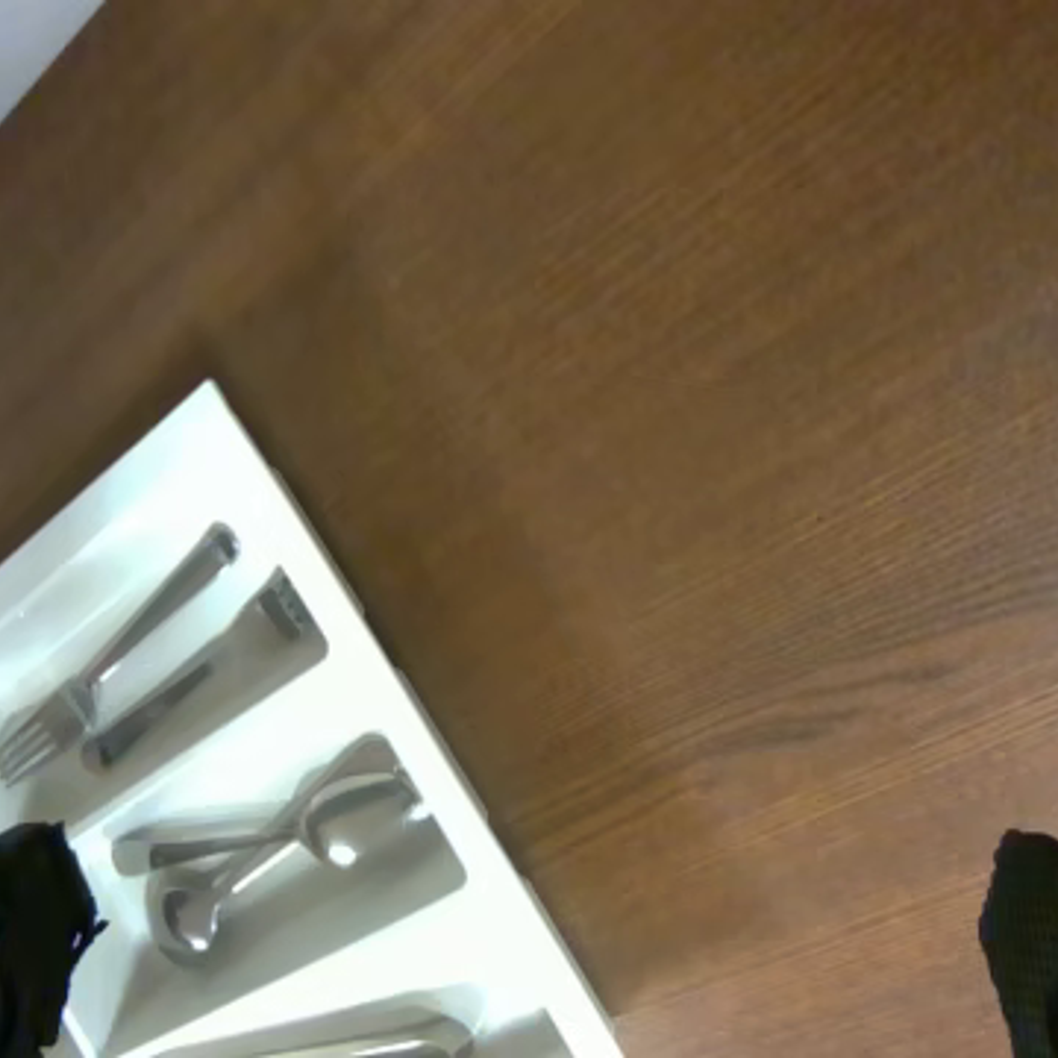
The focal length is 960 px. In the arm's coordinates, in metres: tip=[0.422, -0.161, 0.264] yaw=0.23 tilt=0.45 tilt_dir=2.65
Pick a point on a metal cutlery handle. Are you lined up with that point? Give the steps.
Metal cutlery handle: pixel (213, 556)
Where the gripper would land: (786, 530)
Error right in the image ~ -0.247 m
Error up in the image ~ -0.025 m
Image right, in the arm's axes = (cos(yaw), sin(yaw)) = (cos(0.23), sin(0.23)) = (0.974, 0.228)
Image up, in the arm's axes = (-sin(yaw), cos(yaw)) = (-0.228, 0.974)
Move = error right * image right + error up * image up = -0.247 * (0.974, 0.228) + (-0.025) * (-0.228, 0.974) = (-0.235, -0.081) m
Goal = tip + move = (0.422, -0.161) + (-0.235, -0.081) = (0.187, -0.242) m
Distance to move = sqrt((-0.235)**2 + (-0.081)**2) = 0.249 m
Lined up (within 0.02 m)? 0.249 >= 0.02, so no
